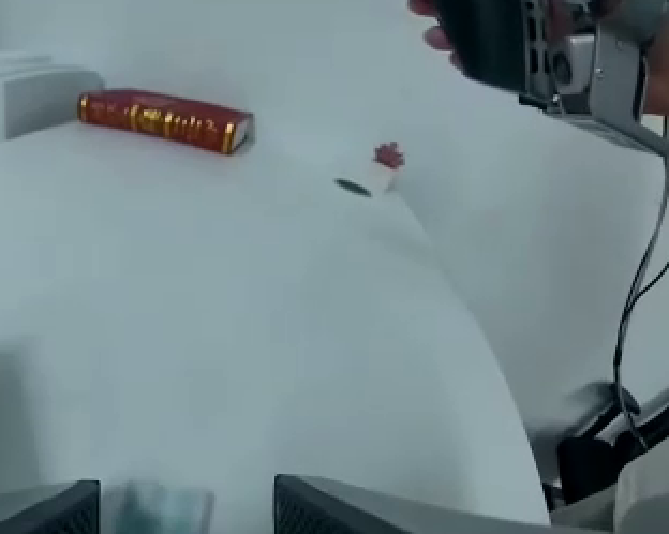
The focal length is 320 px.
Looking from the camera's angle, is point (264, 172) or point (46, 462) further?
point (264, 172)

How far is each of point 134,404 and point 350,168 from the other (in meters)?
0.629

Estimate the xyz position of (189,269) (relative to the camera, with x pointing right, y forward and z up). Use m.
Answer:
(-0.099, 0.215, 0.000)

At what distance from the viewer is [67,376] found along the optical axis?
0.348 feet

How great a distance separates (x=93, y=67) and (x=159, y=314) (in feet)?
2.306

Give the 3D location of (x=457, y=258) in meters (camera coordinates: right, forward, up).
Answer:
(0.287, 0.813, 0.023)

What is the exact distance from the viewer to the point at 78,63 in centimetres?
51.1

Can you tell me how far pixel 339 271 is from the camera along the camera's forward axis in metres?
0.310

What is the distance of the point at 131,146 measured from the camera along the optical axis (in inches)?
15.47

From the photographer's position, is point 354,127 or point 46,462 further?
point 354,127

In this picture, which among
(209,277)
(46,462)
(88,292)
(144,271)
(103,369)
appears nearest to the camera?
(46,462)

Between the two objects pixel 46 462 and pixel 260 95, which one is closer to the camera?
pixel 46 462

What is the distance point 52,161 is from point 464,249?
2.638ft

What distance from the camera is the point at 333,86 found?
2.030 feet

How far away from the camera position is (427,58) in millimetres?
607

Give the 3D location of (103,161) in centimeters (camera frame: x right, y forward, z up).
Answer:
(-25.8, 31.7, 13.9)

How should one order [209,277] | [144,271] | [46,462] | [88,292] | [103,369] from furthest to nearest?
[209,277], [144,271], [88,292], [103,369], [46,462]

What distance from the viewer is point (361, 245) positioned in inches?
15.20

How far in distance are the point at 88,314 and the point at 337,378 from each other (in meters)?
0.151

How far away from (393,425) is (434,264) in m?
0.289

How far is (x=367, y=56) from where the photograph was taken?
23.55 inches

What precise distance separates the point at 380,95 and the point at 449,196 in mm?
246

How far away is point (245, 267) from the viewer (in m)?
0.248
